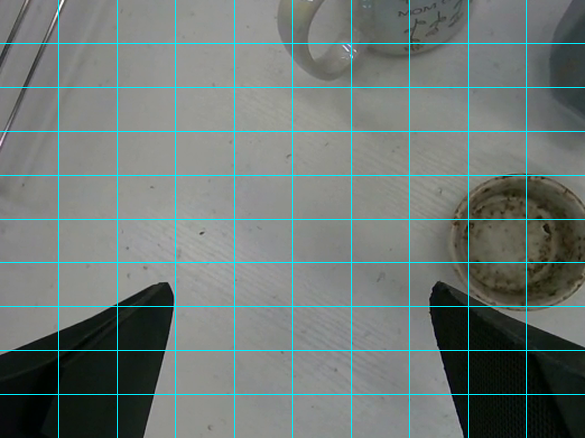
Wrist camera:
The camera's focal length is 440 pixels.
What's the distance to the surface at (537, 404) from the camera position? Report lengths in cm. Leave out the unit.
7.8
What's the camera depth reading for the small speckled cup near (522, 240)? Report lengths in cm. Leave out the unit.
25.4
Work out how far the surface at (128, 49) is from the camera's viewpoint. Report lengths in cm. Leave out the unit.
33.6
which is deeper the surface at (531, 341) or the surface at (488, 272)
surface at (488, 272)
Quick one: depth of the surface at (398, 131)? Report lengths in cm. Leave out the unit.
28.3
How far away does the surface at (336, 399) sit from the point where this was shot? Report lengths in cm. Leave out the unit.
28.6
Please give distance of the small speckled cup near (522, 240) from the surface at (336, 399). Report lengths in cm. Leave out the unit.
15.3
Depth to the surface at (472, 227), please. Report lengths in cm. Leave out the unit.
26.2
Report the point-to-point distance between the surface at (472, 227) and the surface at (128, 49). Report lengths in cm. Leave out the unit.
27.8
